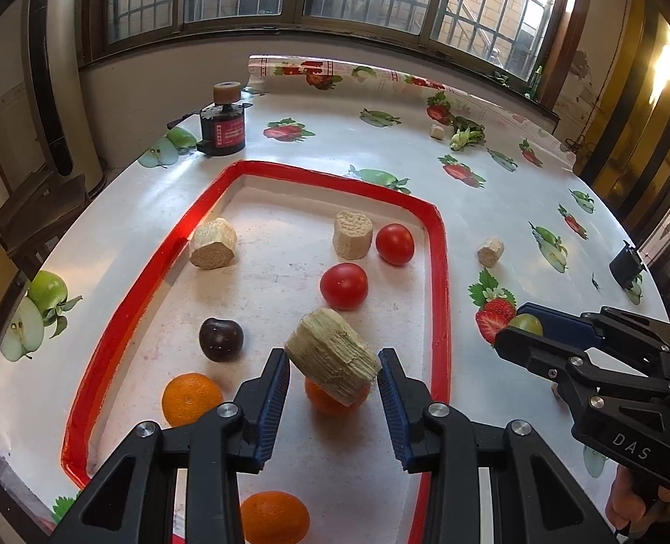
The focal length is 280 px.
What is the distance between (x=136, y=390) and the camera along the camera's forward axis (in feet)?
0.45

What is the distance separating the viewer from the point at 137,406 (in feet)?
0.43

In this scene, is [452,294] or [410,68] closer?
[452,294]

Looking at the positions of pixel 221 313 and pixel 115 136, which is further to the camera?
pixel 115 136

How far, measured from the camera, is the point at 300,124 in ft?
1.32

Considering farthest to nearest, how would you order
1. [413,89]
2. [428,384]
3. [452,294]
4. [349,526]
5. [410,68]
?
[410,68], [413,89], [452,294], [428,384], [349,526]

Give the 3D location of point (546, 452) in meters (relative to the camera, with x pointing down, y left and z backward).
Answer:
(0.049, -0.059, -0.050)

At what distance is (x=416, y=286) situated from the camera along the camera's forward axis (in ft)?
0.74

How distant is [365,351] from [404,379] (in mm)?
19

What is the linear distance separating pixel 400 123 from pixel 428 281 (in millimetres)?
385

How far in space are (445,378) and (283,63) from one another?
54.9 centimetres

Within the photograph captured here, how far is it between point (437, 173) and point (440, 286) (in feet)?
0.76

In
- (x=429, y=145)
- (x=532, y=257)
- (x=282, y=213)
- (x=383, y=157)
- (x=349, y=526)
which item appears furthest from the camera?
(x=429, y=145)

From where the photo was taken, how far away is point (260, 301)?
19.5 cm

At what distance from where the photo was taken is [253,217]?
0.810 ft

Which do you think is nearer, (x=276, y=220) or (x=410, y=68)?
(x=276, y=220)

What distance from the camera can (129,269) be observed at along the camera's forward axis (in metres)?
0.19

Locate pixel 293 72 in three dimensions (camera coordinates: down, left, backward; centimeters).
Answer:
(-37.0, 7.6, -42.8)

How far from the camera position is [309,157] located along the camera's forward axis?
13.21 inches

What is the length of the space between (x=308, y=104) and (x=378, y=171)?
10.13 inches

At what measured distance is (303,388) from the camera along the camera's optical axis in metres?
0.16

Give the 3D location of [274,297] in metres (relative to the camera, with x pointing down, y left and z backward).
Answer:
(0.018, 0.043, -0.199)

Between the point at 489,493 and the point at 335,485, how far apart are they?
108 millimetres
